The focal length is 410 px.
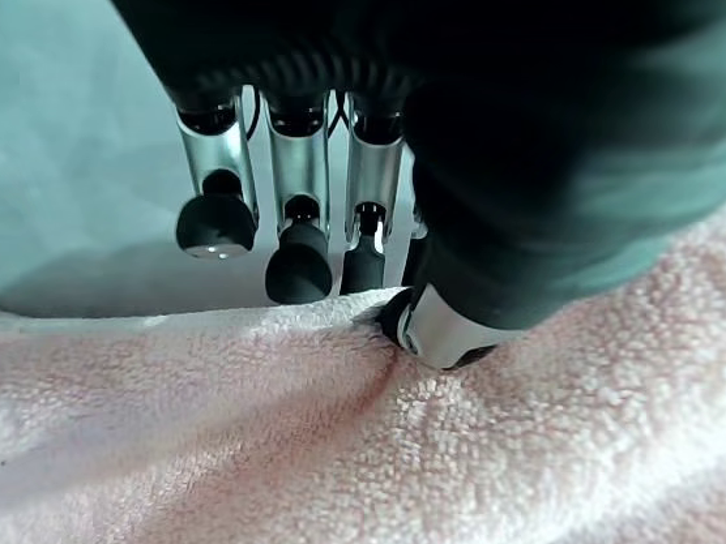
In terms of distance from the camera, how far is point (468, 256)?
0.066 m

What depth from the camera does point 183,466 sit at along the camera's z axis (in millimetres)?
114

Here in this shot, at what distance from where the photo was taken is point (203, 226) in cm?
11.9

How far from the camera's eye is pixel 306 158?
0.433 feet

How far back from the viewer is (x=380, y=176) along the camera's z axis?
13.2 cm

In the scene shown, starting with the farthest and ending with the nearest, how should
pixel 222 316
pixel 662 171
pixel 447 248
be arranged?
pixel 222 316, pixel 447 248, pixel 662 171

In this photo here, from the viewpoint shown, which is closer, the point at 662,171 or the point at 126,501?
the point at 662,171

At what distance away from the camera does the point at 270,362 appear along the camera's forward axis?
11.6 cm

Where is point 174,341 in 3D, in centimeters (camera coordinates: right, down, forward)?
(-5.8, 2.1, 12.4)

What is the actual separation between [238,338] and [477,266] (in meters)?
0.080

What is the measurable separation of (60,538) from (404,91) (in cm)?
15.8

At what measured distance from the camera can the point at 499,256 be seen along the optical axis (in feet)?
0.207

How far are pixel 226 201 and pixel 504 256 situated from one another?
88mm

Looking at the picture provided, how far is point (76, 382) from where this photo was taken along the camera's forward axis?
128 millimetres

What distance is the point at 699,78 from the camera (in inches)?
1.60

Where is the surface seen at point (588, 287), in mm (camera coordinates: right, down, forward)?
(37, 3, 67)

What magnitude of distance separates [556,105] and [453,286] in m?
0.037

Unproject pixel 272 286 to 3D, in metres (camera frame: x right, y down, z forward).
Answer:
(-0.028, 0.005, 0.123)

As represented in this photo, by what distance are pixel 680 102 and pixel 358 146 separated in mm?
95

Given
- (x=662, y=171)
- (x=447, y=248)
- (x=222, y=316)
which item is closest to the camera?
(x=662, y=171)

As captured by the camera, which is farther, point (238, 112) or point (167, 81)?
point (238, 112)

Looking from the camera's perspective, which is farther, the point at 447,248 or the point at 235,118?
the point at 235,118

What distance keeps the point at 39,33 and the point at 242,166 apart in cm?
7.8
